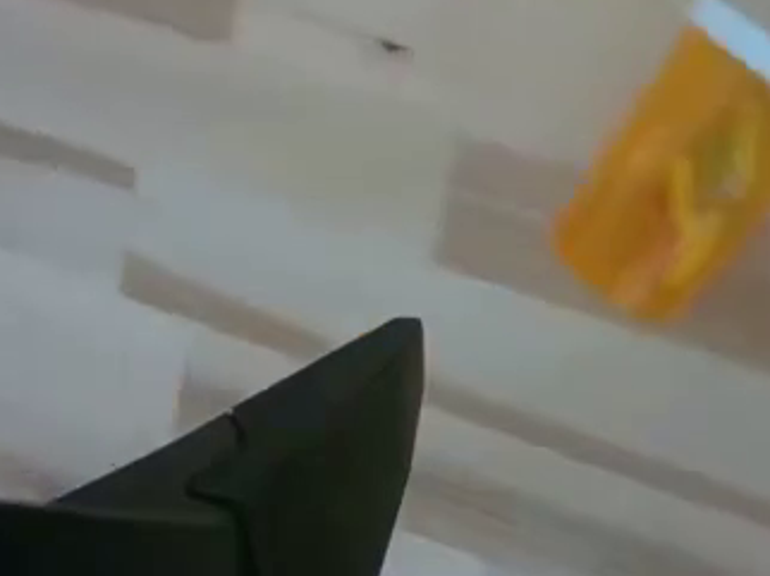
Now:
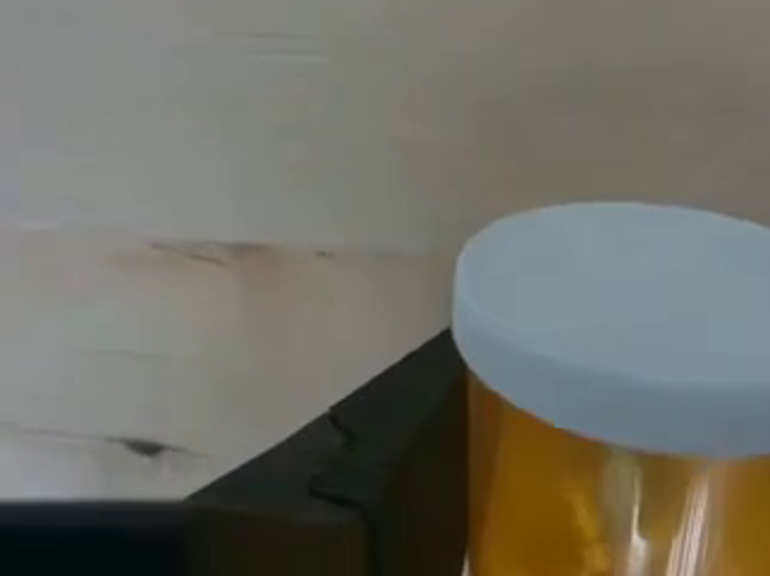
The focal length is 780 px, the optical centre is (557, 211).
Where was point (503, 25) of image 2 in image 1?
out of view
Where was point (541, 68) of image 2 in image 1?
out of view
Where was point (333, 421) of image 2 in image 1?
on the gripper
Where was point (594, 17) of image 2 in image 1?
out of view
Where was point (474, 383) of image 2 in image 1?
on the gripper
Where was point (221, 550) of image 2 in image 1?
on the gripper
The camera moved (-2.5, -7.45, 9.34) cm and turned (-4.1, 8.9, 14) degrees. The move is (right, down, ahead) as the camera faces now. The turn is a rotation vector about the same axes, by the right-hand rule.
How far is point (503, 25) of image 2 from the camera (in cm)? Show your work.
Match in image 1: out of view, so can't triangulate
Estimated depth: about 9.2 cm
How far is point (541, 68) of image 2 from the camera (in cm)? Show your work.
Match in image 1: out of view, so can't triangulate
Estimated depth: about 9.4 cm
